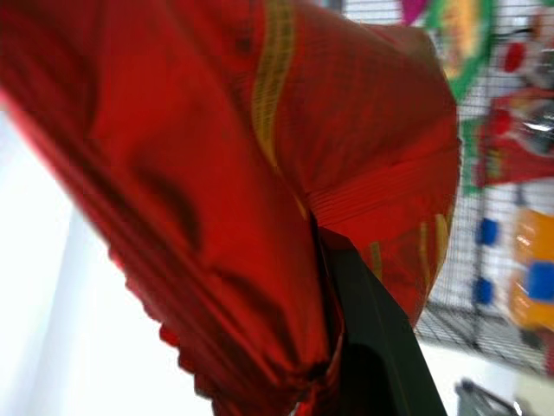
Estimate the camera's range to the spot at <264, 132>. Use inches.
3 in

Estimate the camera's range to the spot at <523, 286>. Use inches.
13 in

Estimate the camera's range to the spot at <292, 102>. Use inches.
3 in

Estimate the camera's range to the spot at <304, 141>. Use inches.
4 in

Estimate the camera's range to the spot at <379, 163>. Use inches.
4 in

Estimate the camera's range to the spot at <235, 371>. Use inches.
3 in

